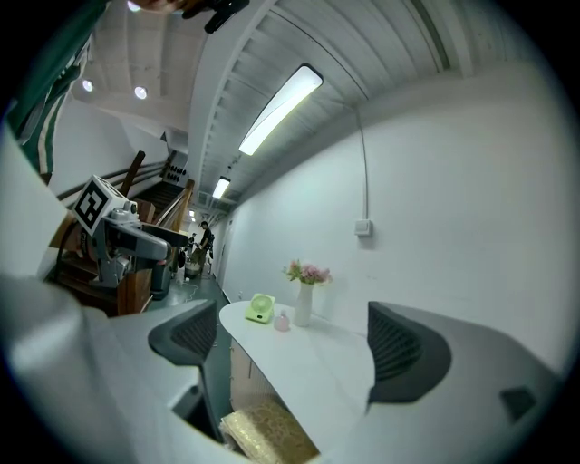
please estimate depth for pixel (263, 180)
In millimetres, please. 2410
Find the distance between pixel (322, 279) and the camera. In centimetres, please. 66.4
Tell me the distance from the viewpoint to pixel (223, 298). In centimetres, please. 258.8
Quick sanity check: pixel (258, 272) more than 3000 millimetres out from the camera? no
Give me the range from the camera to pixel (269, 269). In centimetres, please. 145.3
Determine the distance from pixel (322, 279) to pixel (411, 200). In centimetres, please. 62.3
